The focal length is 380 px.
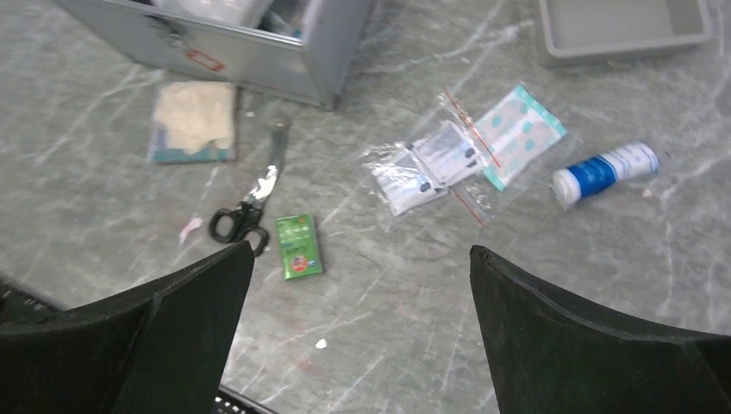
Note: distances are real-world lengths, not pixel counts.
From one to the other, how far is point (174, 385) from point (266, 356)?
28.1 cm

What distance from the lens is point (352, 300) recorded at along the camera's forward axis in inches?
13.91

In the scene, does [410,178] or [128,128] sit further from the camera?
[128,128]

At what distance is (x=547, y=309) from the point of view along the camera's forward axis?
83mm

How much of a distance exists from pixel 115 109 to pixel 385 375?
0.402 m

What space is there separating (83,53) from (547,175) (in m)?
0.526

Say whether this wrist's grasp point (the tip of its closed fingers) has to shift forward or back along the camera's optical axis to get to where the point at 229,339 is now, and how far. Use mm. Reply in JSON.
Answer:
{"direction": "back", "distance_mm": 21}

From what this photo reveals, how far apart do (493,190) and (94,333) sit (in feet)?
1.102

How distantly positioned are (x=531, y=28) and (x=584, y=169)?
16.2cm

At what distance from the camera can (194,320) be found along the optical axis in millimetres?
102

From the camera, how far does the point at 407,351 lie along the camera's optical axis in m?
0.341

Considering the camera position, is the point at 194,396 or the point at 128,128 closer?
the point at 194,396

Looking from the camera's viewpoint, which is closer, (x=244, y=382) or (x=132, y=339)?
(x=132, y=339)

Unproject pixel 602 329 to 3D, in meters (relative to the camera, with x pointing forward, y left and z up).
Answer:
(0.066, -0.041, -0.022)

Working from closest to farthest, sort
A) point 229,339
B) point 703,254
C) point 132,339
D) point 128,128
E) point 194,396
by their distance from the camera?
point 132,339
point 194,396
point 229,339
point 703,254
point 128,128

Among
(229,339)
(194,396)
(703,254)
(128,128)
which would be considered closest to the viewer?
(194,396)

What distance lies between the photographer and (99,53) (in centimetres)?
42.4

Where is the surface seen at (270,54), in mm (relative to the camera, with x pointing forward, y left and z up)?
(300, 82, 121)

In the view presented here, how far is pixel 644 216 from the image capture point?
34.2 centimetres

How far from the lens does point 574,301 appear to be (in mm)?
88

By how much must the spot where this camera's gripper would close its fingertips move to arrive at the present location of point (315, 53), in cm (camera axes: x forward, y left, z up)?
(14.2, 3.8, 13.7)

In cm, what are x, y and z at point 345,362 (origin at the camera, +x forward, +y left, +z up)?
(34.5, 2.5, -14.5)

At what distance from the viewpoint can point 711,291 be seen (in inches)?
12.84

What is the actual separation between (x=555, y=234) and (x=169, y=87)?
0.418 metres

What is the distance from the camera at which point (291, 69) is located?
0.316 metres

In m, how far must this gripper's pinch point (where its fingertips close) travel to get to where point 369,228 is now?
0.214

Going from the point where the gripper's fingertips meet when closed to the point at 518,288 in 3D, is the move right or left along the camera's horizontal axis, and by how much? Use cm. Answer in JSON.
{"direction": "right", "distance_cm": 4.4}
